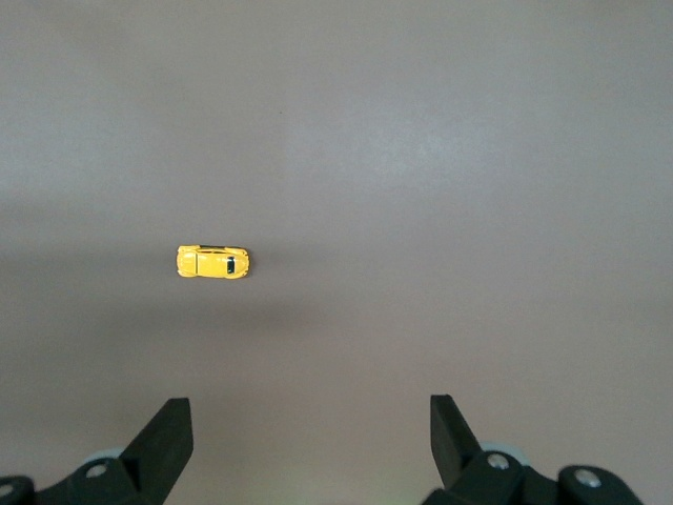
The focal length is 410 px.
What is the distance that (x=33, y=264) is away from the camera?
610mm

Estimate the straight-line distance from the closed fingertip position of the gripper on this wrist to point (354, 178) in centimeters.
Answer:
46.3

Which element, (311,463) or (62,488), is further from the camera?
(311,463)

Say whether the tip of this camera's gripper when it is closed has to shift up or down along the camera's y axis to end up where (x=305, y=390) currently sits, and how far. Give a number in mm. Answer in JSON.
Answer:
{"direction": "down", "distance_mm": 157}

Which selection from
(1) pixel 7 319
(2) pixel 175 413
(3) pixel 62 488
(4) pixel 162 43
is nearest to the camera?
(3) pixel 62 488

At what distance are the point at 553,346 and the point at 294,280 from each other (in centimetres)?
41.7

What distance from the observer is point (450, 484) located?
0.089 meters

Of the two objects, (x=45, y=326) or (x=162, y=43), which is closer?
(x=162, y=43)

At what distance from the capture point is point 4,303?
618mm

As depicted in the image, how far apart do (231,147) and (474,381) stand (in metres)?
0.516

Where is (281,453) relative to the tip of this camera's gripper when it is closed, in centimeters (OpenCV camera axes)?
(-8.4, 26.7, 49.9)

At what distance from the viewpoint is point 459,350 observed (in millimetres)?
635

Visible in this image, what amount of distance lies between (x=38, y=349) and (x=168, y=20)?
534 mm

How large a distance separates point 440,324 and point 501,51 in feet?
1.328

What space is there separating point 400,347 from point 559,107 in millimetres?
422

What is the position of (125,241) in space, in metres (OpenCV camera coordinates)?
(-0.320, -0.019, 0.608)

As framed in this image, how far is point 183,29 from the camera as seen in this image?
0.561m

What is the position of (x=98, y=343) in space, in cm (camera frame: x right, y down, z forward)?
(-37.6, 14.0, 63.1)

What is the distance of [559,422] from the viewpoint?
2.148 feet

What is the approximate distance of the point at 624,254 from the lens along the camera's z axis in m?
0.611

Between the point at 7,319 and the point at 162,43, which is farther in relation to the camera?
the point at 7,319

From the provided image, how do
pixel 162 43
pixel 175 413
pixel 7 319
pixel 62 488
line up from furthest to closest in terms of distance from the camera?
1. pixel 7 319
2. pixel 162 43
3. pixel 175 413
4. pixel 62 488

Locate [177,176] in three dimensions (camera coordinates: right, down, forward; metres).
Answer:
(-0.237, -0.114, 0.593)

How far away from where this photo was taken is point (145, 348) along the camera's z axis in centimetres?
63.3

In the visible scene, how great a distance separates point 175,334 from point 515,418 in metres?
0.559

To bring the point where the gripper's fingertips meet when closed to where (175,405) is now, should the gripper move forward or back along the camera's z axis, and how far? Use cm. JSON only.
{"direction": "back", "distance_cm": 2.6}

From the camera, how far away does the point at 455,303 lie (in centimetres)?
62.3
